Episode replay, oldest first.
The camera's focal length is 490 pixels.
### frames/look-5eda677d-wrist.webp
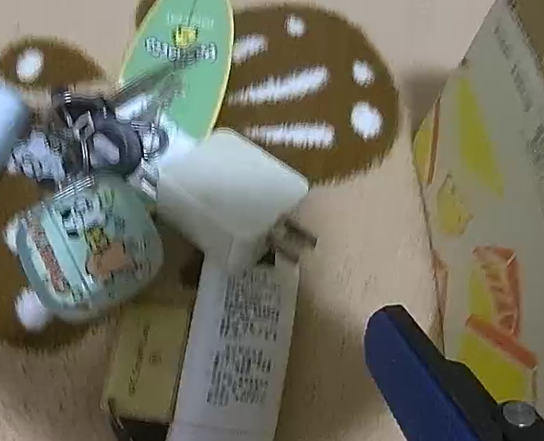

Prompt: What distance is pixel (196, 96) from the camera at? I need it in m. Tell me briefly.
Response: That's 0.234 m.

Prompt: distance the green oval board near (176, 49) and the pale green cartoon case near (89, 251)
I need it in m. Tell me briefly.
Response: Approximately 0.120 m.

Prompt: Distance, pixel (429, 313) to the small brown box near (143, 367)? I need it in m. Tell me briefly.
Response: About 0.127 m, straight-line.

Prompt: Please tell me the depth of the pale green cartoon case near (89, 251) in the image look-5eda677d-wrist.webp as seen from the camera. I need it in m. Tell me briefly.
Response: Depth: 0.183 m.

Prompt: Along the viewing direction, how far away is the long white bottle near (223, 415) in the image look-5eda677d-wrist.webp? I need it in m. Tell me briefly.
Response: 0.178 m from the camera.

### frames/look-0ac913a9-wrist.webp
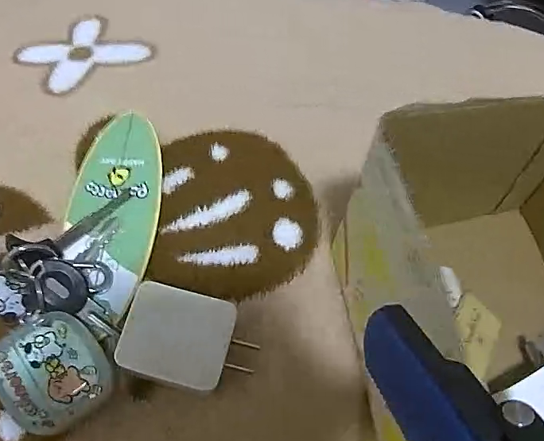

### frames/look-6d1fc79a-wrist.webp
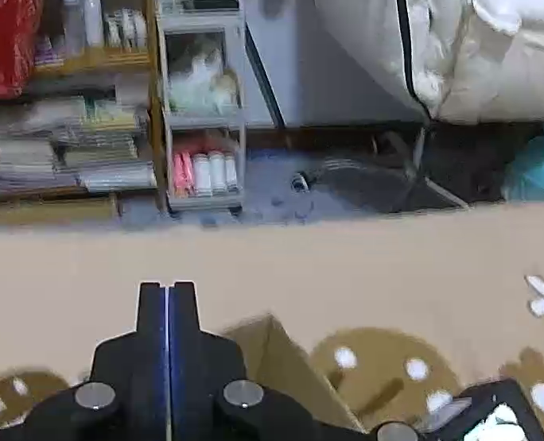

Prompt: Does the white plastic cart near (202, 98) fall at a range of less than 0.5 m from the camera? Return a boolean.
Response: false

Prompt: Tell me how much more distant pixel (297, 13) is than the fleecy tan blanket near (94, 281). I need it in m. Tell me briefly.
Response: About 0.843 m further away.

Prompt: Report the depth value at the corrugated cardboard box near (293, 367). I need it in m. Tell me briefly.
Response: Close to 0.340 m.

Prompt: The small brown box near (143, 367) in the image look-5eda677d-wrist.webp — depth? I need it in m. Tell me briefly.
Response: Estimated at 0.191 m.

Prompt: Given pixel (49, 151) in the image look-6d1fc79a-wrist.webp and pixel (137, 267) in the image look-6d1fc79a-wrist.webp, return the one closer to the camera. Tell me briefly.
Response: Looks like pixel (137, 267) in the image look-6d1fc79a-wrist.webp.

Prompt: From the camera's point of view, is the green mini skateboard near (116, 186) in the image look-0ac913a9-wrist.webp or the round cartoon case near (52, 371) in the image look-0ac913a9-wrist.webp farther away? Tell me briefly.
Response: Farther: the green mini skateboard

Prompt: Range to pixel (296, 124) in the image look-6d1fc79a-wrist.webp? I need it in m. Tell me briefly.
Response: It's roughly 1.568 m from the lens.

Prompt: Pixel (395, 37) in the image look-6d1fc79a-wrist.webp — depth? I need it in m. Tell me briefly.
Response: 0.798 m.

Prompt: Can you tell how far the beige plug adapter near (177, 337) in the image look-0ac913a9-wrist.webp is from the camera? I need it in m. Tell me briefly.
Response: It's 0.221 m away.

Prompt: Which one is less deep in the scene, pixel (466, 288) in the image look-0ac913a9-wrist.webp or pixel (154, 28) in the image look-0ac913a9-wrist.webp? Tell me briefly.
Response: Pixel (466, 288) in the image look-0ac913a9-wrist.webp is nearer the lens.

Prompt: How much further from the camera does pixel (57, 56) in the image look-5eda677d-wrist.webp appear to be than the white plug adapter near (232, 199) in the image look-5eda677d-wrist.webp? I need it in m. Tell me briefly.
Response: Estimated 0.045 m.

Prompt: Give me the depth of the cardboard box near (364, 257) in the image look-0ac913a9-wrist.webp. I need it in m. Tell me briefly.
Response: I'd estimate 0.226 m.

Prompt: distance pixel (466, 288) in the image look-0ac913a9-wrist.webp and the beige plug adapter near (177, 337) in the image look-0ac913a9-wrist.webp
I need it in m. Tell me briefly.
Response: Around 0.165 m, point to point.

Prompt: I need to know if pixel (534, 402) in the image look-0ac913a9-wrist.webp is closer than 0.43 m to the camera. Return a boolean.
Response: true

